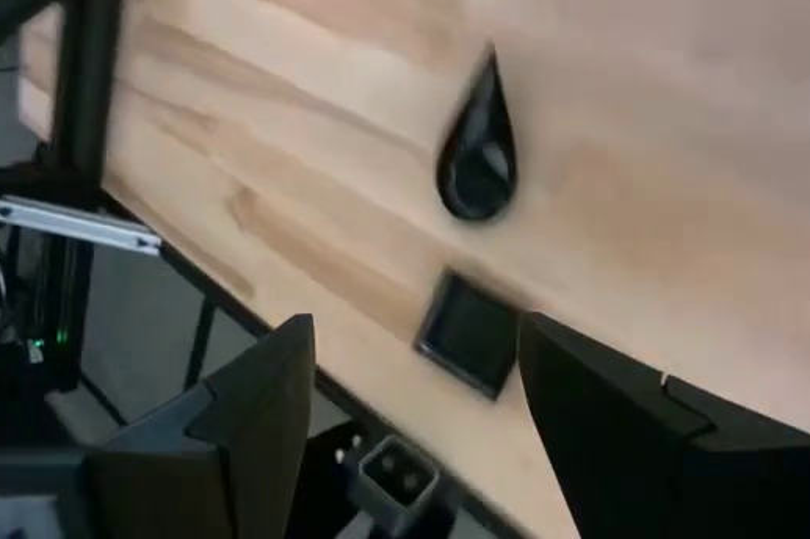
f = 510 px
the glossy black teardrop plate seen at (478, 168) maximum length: 8 centimetres.
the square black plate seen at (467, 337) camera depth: 31 centimetres.
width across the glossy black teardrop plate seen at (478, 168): 4 centimetres.
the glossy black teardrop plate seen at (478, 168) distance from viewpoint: 29 centimetres.
